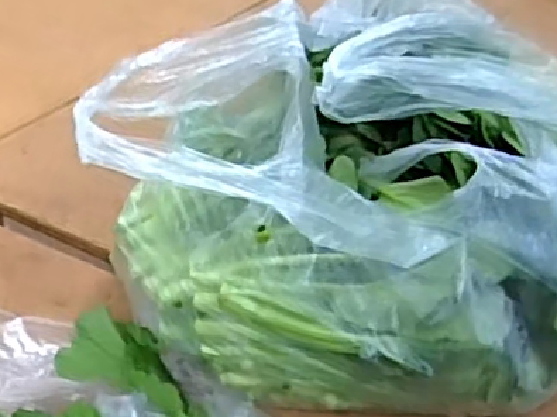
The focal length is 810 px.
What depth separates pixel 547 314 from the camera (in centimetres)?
67.7

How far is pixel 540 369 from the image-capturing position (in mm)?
669

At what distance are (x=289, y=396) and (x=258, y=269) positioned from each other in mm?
135

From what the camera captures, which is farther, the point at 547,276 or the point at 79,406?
the point at 79,406

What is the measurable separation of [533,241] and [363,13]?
12.63 inches

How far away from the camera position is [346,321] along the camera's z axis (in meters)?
0.68

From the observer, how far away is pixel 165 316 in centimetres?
77.2

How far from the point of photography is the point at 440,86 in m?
0.67

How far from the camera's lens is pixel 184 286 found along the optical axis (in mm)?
744

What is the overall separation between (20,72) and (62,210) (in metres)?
0.45

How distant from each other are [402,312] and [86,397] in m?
0.32

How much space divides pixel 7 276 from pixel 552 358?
62.5 centimetres

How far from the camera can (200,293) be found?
0.73 m

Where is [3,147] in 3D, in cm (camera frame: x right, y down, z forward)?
(-41.5, -9.2, 124.8)

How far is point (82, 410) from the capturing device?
757 mm

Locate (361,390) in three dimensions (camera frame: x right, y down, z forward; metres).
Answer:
(0.076, 0.166, 0.731)

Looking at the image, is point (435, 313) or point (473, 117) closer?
point (435, 313)

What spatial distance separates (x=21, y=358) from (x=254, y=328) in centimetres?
26.3

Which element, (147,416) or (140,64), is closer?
(140,64)

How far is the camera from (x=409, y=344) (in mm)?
658

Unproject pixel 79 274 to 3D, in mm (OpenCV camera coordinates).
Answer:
(-232, 77, 955)

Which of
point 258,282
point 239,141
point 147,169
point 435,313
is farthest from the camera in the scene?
point 239,141

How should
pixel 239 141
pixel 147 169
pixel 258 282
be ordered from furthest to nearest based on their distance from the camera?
pixel 239 141
pixel 258 282
pixel 147 169
